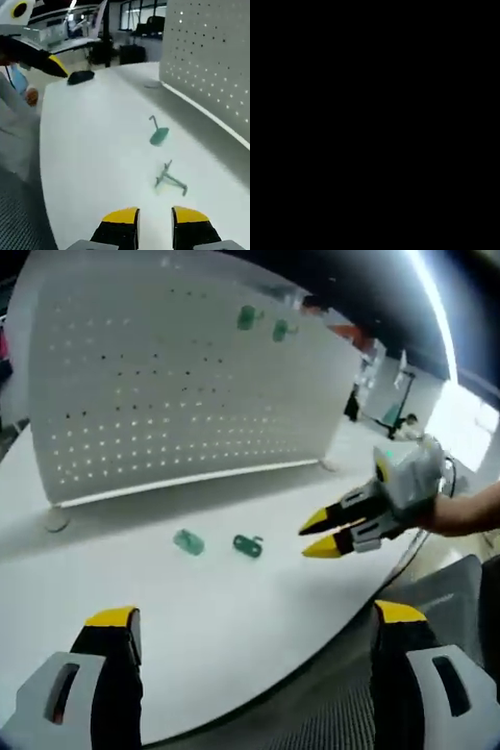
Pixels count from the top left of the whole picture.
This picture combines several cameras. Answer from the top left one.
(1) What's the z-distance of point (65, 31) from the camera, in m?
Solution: About 3.922 m.
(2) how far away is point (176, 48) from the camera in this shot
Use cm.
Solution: 32.4 cm, roughly.
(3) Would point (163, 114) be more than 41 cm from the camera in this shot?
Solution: no
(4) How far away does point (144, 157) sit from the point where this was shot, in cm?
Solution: Approximately 21.8 cm.
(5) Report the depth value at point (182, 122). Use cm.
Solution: About 28.2 cm from the camera.
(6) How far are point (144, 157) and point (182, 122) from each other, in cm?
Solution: 12.3 cm or so.
